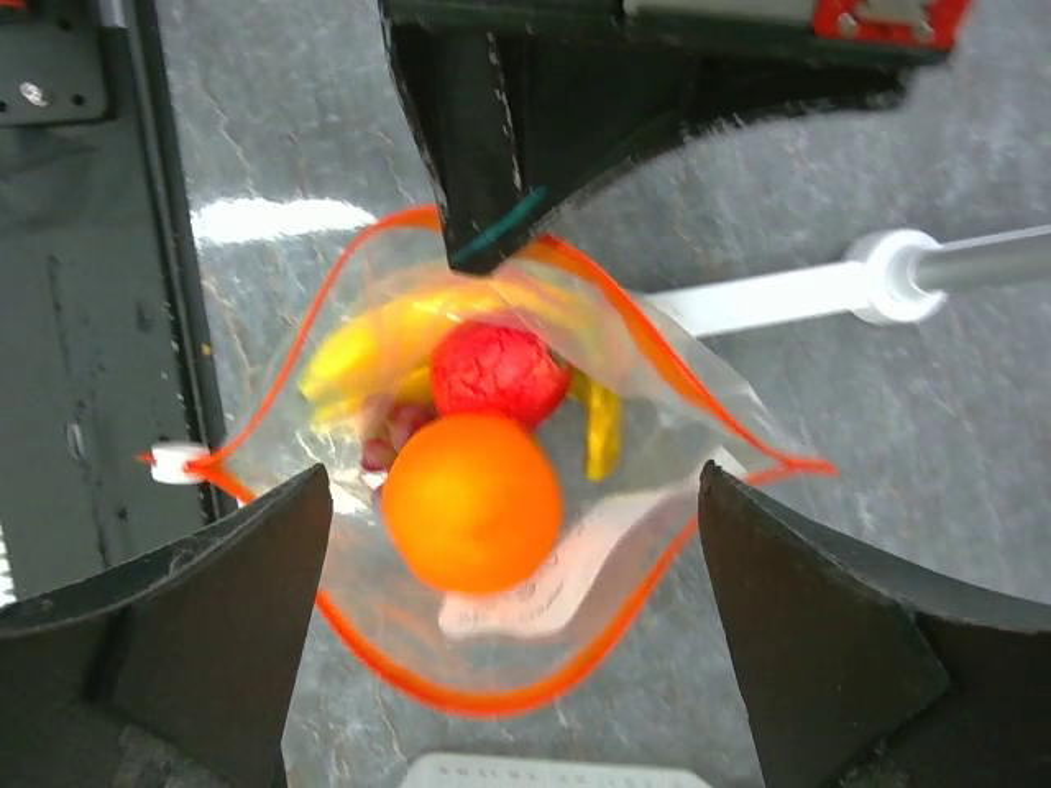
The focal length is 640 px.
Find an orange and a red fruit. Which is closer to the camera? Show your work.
Orange: at (472, 496), depth ≈ 24.9 cm
Red fruit: at (486, 368), depth ≈ 29.5 cm
Depths: 24.9 < 29.5
Closer: orange
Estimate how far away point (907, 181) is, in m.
0.41
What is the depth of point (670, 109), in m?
0.13
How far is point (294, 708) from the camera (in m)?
0.40
